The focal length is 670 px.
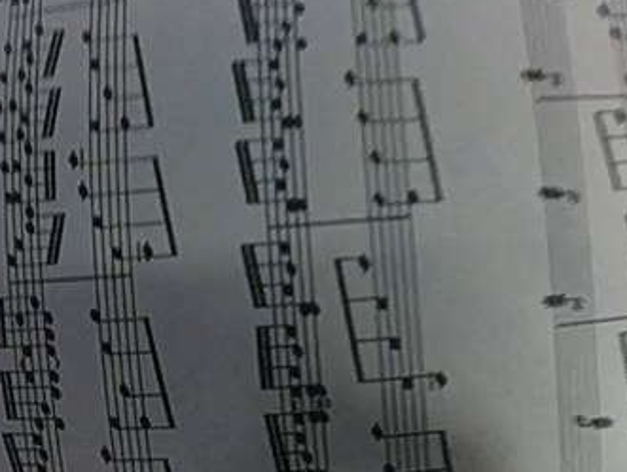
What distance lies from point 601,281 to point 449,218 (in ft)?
0.10

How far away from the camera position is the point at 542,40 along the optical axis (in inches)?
4.33

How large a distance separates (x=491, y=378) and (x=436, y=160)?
1.48 inches

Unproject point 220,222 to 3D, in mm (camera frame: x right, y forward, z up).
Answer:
(-15, 111, 2)

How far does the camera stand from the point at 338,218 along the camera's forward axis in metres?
0.11

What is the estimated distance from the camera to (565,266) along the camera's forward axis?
10.8 centimetres

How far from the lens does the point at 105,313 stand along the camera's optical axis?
4.36 inches

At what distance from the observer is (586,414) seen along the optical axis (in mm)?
106

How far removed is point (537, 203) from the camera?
0.11m

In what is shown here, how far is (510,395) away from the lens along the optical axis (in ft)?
0.35

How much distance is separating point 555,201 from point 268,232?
0.05 metres

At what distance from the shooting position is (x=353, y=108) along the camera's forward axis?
0.11m

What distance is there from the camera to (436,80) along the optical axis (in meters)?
0.11

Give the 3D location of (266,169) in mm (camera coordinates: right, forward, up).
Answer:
(-8, 111, 11)

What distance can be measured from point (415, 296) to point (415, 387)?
0.050ft

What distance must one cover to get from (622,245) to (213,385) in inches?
2.91

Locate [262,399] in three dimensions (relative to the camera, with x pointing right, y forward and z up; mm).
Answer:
(-9, 109, -27)
